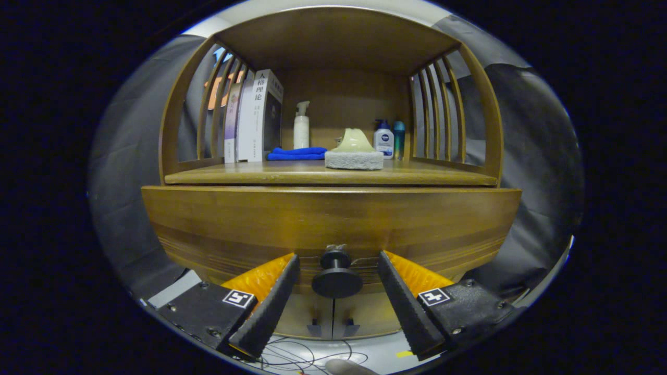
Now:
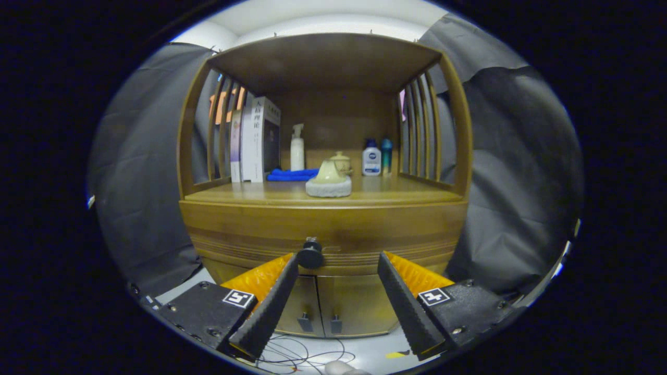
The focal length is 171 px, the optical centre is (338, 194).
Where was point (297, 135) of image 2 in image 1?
[301, 113]
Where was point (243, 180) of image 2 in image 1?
[238, 160]
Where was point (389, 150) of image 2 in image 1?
[402, 132]
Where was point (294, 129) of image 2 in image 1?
[298, 107]
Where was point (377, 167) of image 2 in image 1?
[390, 150]
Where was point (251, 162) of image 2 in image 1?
[249, 138]
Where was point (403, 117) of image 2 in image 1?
[417, 100]
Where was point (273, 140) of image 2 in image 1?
[275, 118]
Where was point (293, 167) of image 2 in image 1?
[296, 147]
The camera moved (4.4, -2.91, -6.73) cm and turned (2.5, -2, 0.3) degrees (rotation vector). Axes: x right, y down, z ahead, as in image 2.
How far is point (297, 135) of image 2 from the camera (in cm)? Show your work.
Match in image 1: (301, 113)
Lens distortion: too large to triangulate
Depth ≈ 53.2 cm
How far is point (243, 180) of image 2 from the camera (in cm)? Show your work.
Match in image 1: (238, 160)
Lens distortion: too large to triangulate
Depth ≈ 43.0 cm
